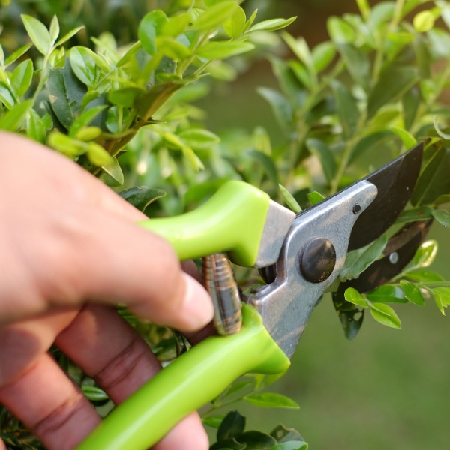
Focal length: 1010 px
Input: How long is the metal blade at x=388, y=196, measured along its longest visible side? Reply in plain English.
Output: 5.5 centimeters or so.
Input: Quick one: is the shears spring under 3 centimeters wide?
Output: Yes.
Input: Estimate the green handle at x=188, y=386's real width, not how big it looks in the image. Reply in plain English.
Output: Roughly 2.0 centimeters.
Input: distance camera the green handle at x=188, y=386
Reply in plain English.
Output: The camera is 38.9 centimeters from the green handle at x=188, y=386.
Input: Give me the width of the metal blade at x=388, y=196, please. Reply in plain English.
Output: 2.1 centimeters, roughly.
